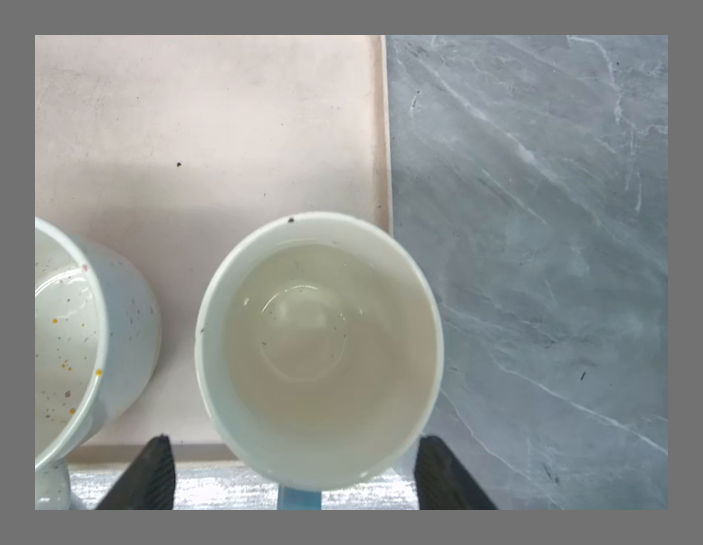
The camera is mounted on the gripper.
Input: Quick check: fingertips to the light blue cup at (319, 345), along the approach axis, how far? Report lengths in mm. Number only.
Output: 115
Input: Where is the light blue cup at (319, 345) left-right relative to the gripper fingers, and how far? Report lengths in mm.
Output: 12 to the right
